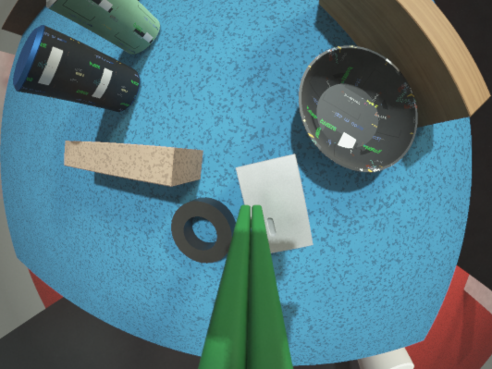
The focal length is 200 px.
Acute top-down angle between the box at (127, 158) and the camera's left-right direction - 7°
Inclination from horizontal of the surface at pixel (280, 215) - 0°
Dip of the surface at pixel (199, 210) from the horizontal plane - 0°
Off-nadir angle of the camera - 13°
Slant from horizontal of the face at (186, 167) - 90°
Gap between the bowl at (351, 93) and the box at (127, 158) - 9 centimetres
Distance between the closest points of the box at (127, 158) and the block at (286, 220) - 4 centimetres
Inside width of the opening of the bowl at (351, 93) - 9 centimetres
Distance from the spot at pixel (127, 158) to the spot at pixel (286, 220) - 13 centimetres
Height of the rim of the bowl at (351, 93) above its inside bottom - 4 centimetres
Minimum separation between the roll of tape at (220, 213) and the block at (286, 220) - 2 centimetres
